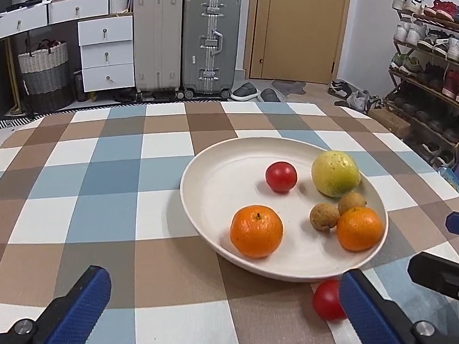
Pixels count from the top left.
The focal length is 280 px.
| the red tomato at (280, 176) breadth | 31 millimetres |
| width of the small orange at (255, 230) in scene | 41 millimetres |
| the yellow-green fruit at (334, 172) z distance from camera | 257 millimetres |
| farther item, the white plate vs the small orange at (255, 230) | the white plate |
